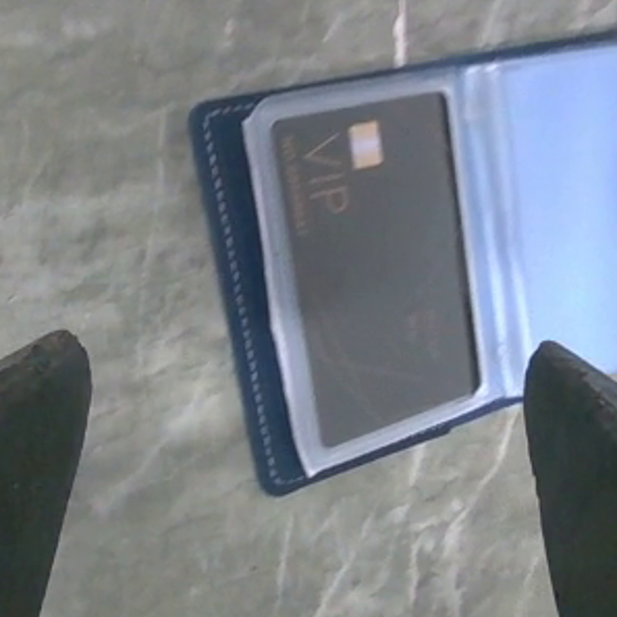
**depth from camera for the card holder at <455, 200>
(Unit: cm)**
The camera is 24.5 cm from the card holder at <455, 200>.

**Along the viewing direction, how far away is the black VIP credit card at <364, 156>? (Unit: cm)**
Close to 23.0 cm.

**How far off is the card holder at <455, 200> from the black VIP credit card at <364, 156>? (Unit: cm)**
Close to 3.1 cm.

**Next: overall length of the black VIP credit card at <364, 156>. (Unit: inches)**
I'd put the black VIP credit card at <364, 156> at 3.4 in.

